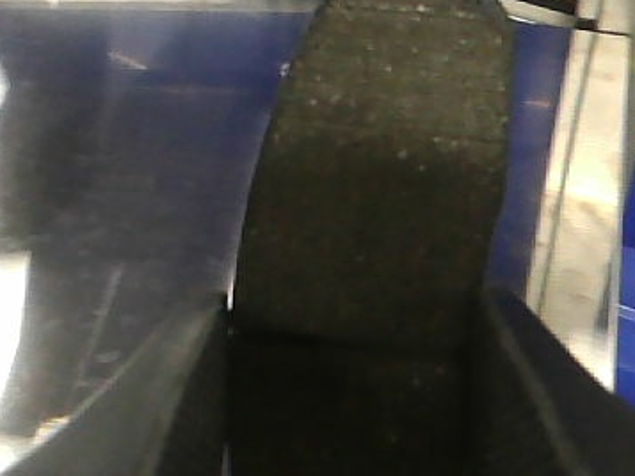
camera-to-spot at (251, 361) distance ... 12.6 cm.
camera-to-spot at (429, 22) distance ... 11.3 cm.
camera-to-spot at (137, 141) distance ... 51.8 cm.
